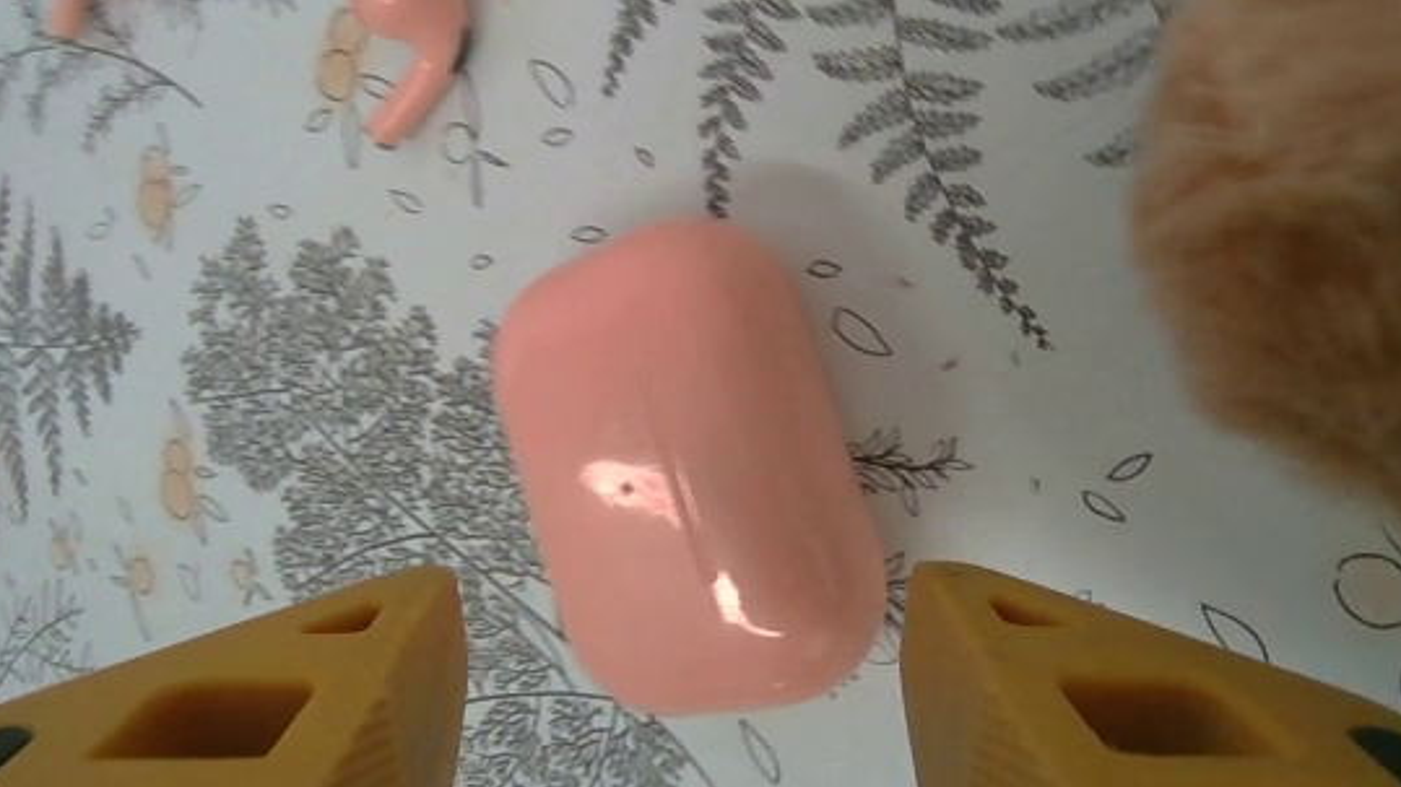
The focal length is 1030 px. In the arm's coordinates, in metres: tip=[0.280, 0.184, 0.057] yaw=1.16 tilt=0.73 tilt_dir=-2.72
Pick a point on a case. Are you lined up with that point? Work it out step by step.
Case: pixel (690, 455)
Going straight down, the gripper lands at: (805, 550)
Offset right in the image ≈ -0.013 m
Offset up in the image ≈ 0.010 m
Image right, in the arm's axes = (cos(yaw), sin(yaw)) = (cos(1.16), sin(1.16)) = (0.399, 0.917)
Image up, in the arm's axes = (-sin(yaw), cos(yaw)) = (-0.917, 0.399)
Move = offset right * image right + offset up * image up = -0.013 * (0.399, 0.917) + 0.010 * (-0.917, 0.399) = (-0.014, -0.008) m
New position = tip + move = (0.280, 0.184) + (-0.014, -0.008) = (0.266, 0.176) m
Distance to move = sqrt((-0.014)^2 + (-0.008)^2) = 0.016 m
Lined up (within 0.02 m)? 0.016 < 0.02, so yes
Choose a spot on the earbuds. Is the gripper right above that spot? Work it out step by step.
Earbuds: pixel (401, 29)
Going straight down, the gripper lands at: (805, 550)
Offset right in the image ≈ -0.069 m
Offset up in the image ≈ 0.067 m
Image right, in the arm's axes = (cos(yaw), sin(yaw)) = (cos(1.16), sin(1.16)) = (0.399, 0.917)
Image up, in the arm's axes = (-sin(yaw), cos(yaw)) = (-0.917, 0.399)
Move = offset right * image right + offset up * image up = -0.069 * (0.399, 0.917) + 0.067 * (-0.917, 0.399) = (-0.089, -0.037) m
New position = tip + move = (0.280, 0.184) + (-0.089, -0.037) = (0.191, 0.147) m
Distance to move = sqrt((-0.089)^2 + (-0.037)^2) = 0.096 m
Lined up (within 0.02 m)? 0.096 >= 0.02, so no
